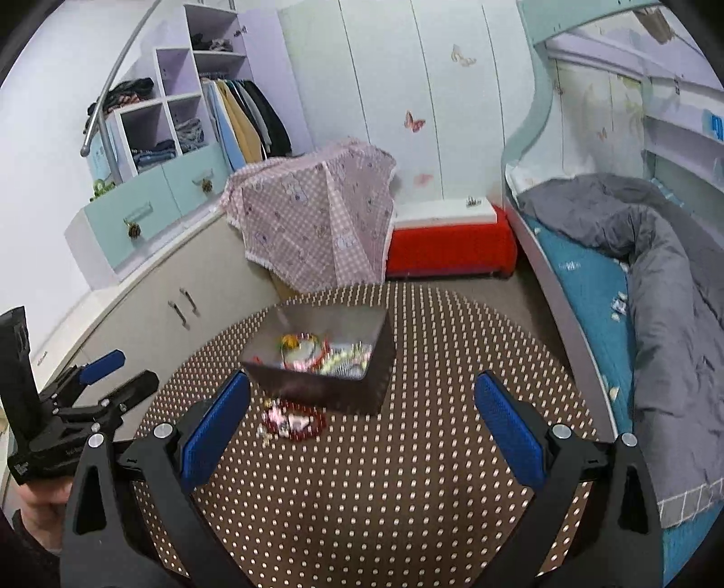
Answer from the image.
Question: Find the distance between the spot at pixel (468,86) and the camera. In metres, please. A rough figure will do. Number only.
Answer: 1.11

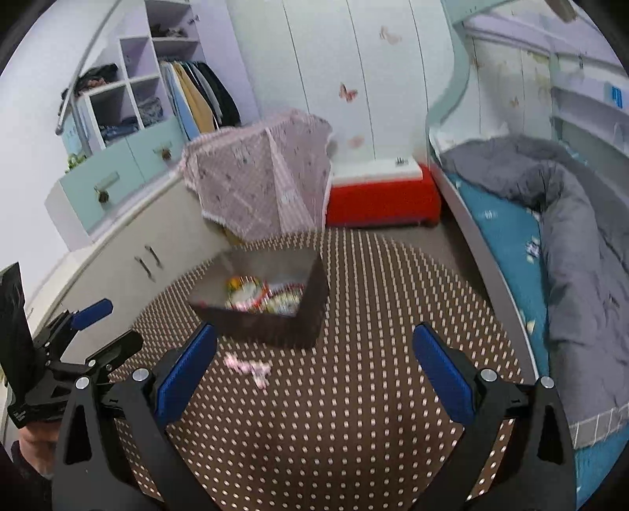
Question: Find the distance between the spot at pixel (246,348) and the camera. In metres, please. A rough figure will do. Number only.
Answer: 0.26

